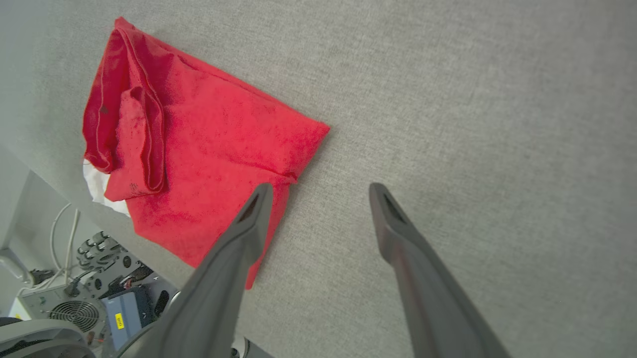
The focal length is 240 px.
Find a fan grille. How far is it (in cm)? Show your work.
Position in the image: (74, 308)
Opposite edges: (57, 305), (97, 321)
Span in pixels = sqrt((97 - 57)^2 + (321 - 305)^2) = 43 px
Physical span: about 11.6 cm
Depth = focal length * physical span / span in pixels = 240 * 11.6 / 43 = 64.7 cm
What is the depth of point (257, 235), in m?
0.085
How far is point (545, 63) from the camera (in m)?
0.157
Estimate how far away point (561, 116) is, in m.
0.153
